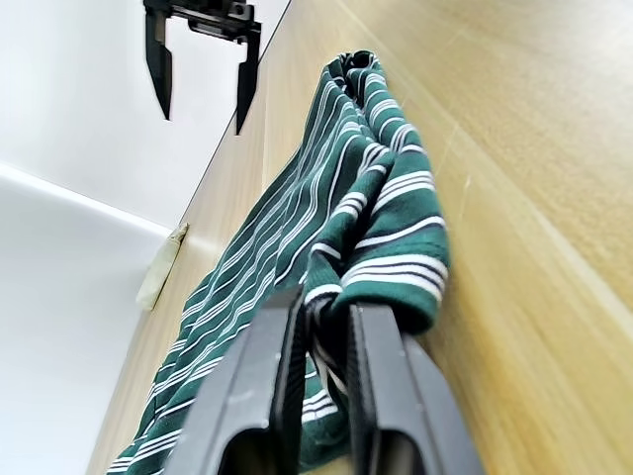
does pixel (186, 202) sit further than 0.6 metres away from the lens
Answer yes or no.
yes
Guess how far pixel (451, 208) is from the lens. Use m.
It's about 0.110 metres away.
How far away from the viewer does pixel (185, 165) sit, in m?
The depth is 0.843 metres.
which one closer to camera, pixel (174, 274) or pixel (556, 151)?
It's pixel (556, 151).
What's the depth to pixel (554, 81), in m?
It's about 0.097 metres away.
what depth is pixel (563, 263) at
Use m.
Maybe 0.077 metres.
